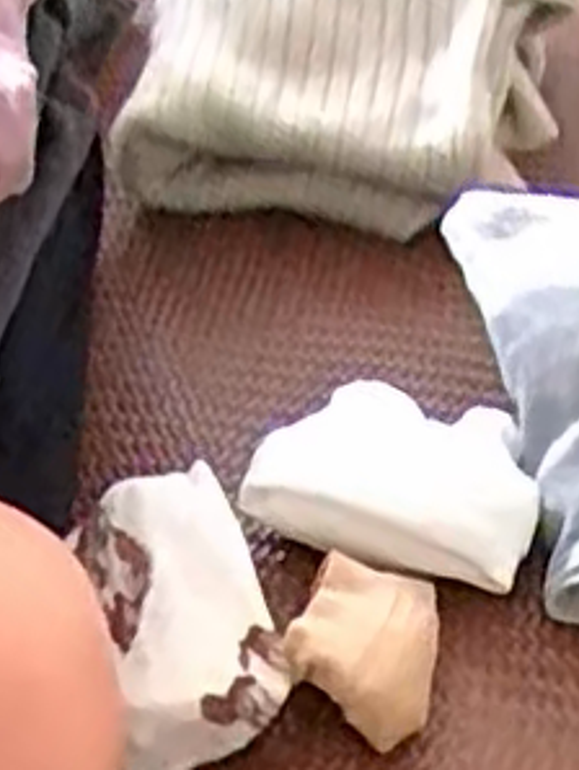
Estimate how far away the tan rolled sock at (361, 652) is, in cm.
46.5
